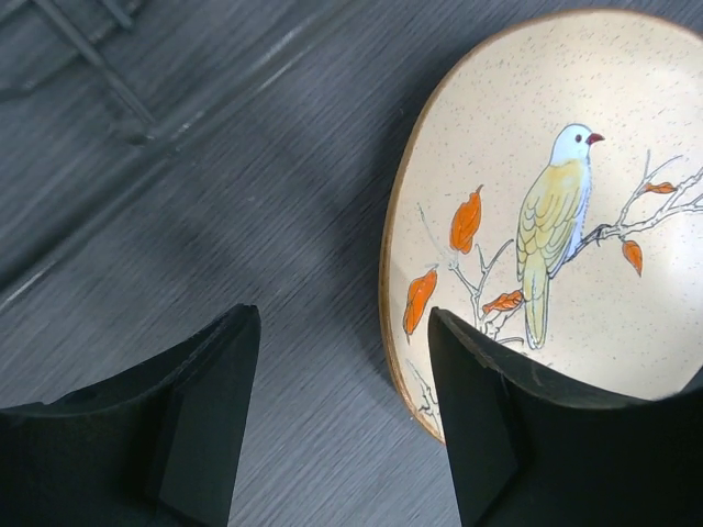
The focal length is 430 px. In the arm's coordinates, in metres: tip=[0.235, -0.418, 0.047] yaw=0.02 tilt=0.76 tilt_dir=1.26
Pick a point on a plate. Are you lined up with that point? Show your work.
Plate: at (545, 219)
Spot straight below the gripper: (320, 296)
Gap right in the picture: about 0.102 m
Gap up in the picture: about 0.032 m
Picture right, in the arm's axes = (cos(yaw), sin(yaw)) = (cos(0.02), sin(0.02)) = (1.000, 0.020)
Picture up, in the arm's axes = (-sin(yaw), cos(yaw)) = (-0.020, 1.000)
Move = gap right * picture right + gap up * picture up = 0.102 * (1.000, 0.020) + 0.032 * (-0.020, 1.000) = (0.101, 0.034) m
New position = tip + move = (0.235, -0.418) + (0.101, 0.034) = (0.336, -0.384) m
Length of the move = sqrt(0.101^2 + 0.034^2) = 0.107 m
Lined up (within 0.02 m)? 0.107 >= 0.02, so no
